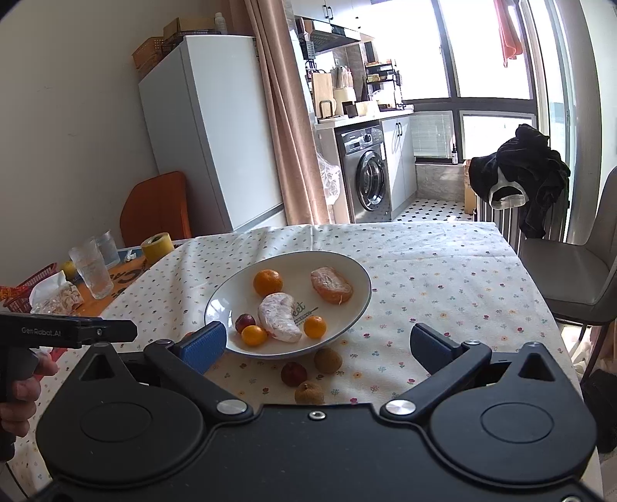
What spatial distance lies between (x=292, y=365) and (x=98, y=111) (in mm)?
1538

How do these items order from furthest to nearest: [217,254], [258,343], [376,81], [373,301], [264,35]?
1. [376,81]
2. [264,35]
3. [217,254]
4. [373,301]
5. [258,343]

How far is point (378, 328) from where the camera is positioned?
32.1cm

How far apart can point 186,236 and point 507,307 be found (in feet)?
3.801

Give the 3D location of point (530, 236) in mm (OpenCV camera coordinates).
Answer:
(902, -77, 971)

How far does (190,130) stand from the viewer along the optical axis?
103.8 cm

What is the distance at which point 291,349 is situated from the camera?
30.6 centimetres

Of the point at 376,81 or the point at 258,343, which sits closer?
the point at 258,343

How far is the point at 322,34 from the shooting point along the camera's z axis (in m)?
1.573

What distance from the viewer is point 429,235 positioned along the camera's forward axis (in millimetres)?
497

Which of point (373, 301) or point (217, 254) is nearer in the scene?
point (373, 301)

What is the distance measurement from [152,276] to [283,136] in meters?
0.978

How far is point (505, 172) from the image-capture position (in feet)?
3.138

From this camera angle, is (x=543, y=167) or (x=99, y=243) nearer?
(x=99, y=243)

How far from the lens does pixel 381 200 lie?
2159mm

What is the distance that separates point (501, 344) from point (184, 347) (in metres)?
0.297

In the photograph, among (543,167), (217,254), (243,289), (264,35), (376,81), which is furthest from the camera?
(376,81)

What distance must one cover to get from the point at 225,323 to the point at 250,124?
3.516 ft

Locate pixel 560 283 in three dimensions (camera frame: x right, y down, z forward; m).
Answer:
(0.837, 0.097, 0.720)

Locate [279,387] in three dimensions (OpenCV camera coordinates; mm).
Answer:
(-38, 134, 269)

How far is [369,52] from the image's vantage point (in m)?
2.422

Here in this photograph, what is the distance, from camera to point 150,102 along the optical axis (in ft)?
3.674

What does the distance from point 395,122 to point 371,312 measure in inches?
92.06
